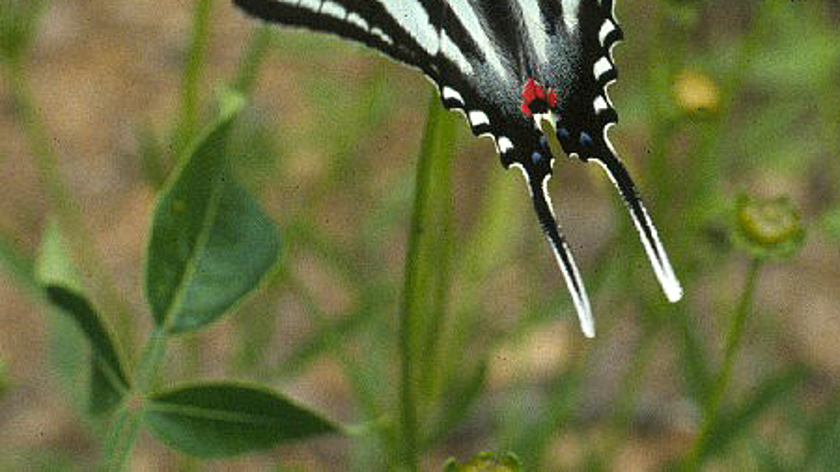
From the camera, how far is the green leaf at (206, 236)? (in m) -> 0.307 metres
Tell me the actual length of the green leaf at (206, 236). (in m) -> 0.033 metres
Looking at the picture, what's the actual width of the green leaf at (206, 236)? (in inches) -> 0.7 inches
